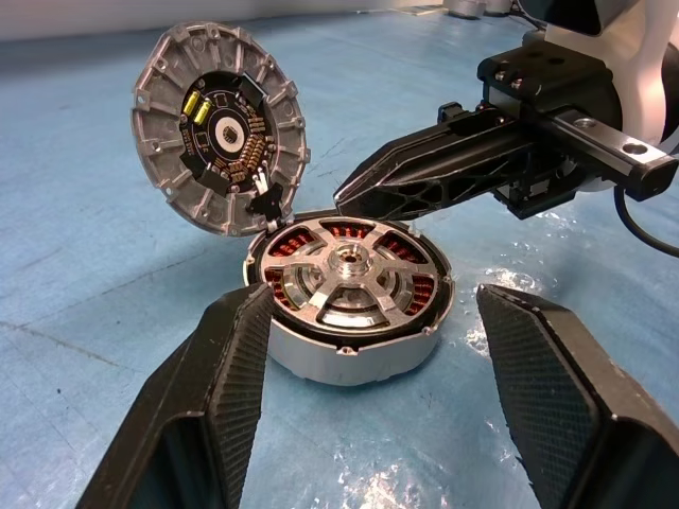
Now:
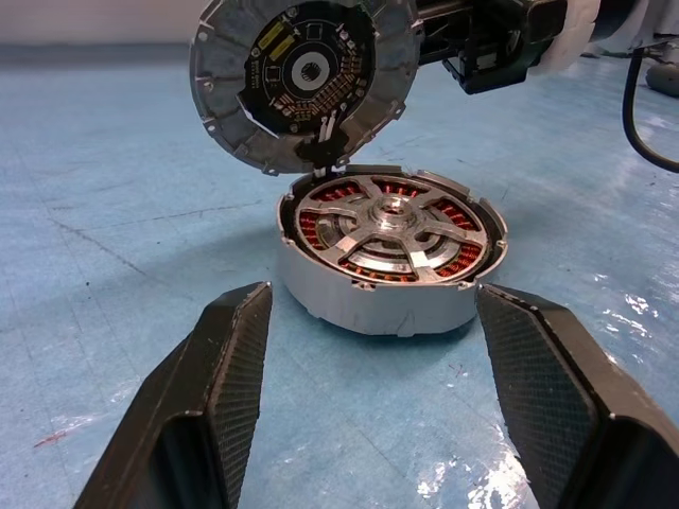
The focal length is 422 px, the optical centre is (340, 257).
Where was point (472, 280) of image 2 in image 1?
[434, 323]
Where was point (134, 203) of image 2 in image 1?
[73, 277]
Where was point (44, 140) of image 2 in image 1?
out of view
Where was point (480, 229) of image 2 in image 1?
[427, 260]
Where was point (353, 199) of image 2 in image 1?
[310, 249]
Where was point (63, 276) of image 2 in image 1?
[27, 387]
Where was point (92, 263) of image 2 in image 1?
[55, 364]
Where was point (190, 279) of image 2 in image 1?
[165, 359]
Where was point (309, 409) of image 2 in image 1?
[317, 473]
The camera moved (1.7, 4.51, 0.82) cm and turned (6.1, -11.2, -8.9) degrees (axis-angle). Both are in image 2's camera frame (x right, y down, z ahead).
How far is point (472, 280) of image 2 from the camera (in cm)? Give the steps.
Same point in image 1: (434, 323)
Lens distortion: small
Corrected for the turn = (434, 323) rotated by (-6.1, 11.2, 8.9) degrees = (513, 398)
Disparity in y = 398 - 280 = 118 px
Pixels from centre = 398 - 257 = 141 px
Depth = (focal length * move down - pixels from centre * move ahead) / disparity = (422 * 4.51 - 141 * 0.82) / 118 = (1903.22 - 115.62) / 118 = 1787.6 / 118 = 15.1 cm
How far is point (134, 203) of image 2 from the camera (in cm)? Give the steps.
Same point in image 1: (73, 277)
Lens distortion: small
Corrected for the turn = (73, 277) rotated by (-6.1, 11.2, 8.9) degrees = (173, 286)
Disparity in y = 286 - 203 = 83 px
Pixels from centre = 286 - 257 = 29 px
Depth = (focal length * move down - pixels from centre * move ahead) / disparity = (422 * 4.51 - 29 * 0.82) / 83 = (1903.22 - 23.78) / 83 = 1879.44 / 83 = 22.6 cm
